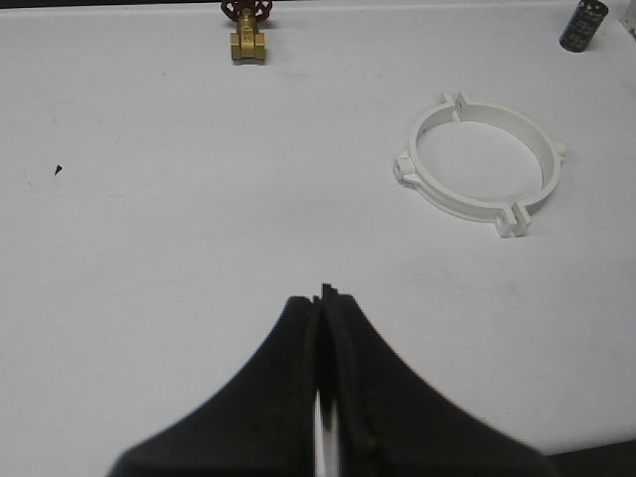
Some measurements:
Operator: The point at x=406, y=415 and the point at x=573, y=128: which one is nearer to the camera? Tell me briefly.
Robot: It's the point at x=406, y=415.
Operator: Between the point at x=210, y=303 and the point at x=314, y=79, which is nearer the lens? Tell me briefly.
Robot: I'd say the point at x=210, y=303.
Operator: Estimate depth: the point at x=242, y=343. No need to be exact. Tell me briefly.
Robot: 33 cm, roughly.
Operator: between the point at x=346, y=427 and the point at x=10, y=98 which is further from camera
Tell me briefly.
Robot: It's the point at x=10, y=98.
